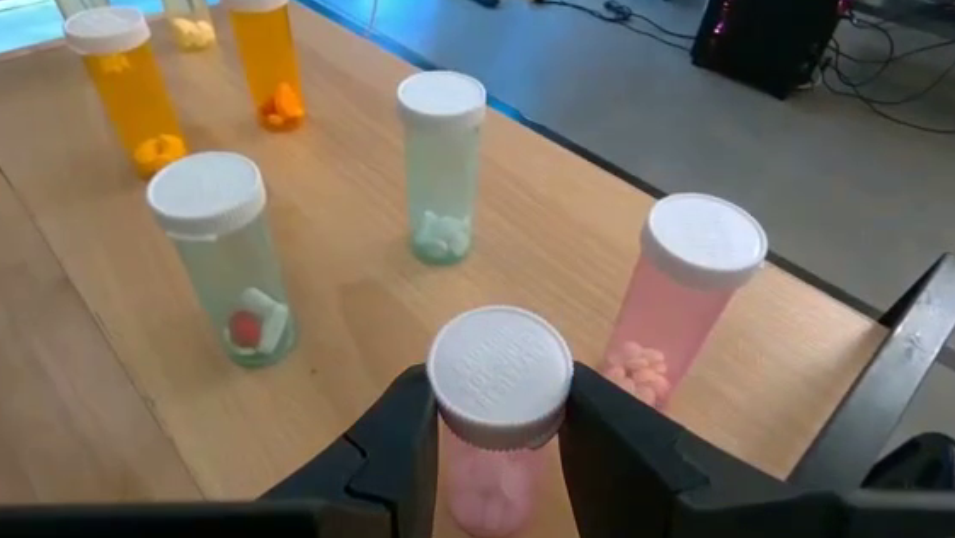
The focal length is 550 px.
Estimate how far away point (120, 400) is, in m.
0.322
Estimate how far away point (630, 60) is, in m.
2.455
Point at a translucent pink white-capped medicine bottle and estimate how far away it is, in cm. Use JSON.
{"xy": [499, 361], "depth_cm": 9.7}
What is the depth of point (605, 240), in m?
0.218
